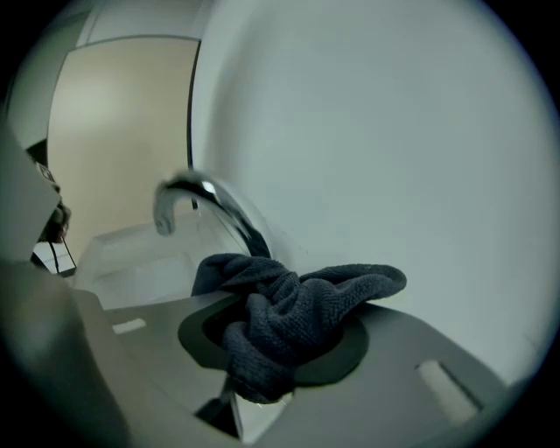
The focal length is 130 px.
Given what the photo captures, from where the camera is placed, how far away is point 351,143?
107mm

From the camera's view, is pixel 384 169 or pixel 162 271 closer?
pixel 384 169

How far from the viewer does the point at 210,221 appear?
1.567 feet

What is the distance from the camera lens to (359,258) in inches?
5.03

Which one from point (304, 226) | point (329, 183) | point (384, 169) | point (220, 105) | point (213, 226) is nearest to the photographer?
point (384, 169)

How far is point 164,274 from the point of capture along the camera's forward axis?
0.31 meters

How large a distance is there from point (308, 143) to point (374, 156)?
0.256 ft

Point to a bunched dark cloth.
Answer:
(289, 319)

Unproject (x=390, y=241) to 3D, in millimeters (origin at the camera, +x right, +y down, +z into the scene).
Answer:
(106, 18, 100)

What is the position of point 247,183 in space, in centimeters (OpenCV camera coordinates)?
(-6.4, -8.3, 27.2)

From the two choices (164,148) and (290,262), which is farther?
(164,148)

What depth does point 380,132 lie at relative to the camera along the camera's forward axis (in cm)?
8.5

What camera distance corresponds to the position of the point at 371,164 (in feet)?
0.33

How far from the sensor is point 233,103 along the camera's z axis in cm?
24.5

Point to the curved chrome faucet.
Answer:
(214, 206)

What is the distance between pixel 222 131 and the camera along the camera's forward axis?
310 millimetres

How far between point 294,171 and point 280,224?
8.8 cm

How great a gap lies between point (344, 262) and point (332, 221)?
0.05 m

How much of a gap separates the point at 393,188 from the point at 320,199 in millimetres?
77
